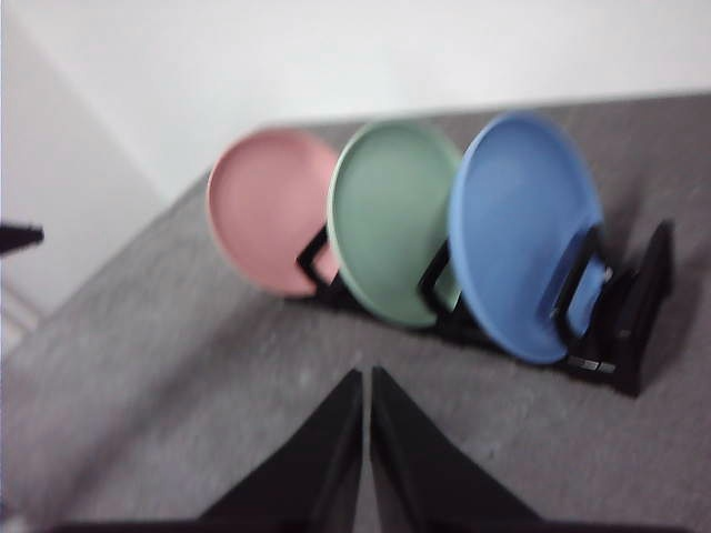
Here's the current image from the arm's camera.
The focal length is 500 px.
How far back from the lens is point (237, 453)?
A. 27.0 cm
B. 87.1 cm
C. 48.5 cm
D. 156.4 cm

C.

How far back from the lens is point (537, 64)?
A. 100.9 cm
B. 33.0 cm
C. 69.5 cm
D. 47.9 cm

C.

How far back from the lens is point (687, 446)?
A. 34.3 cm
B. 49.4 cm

A.

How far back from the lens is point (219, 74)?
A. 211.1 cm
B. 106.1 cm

B.

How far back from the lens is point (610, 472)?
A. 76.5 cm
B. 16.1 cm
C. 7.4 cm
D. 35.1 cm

D.

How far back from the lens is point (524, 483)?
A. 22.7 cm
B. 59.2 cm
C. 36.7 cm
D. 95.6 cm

C.

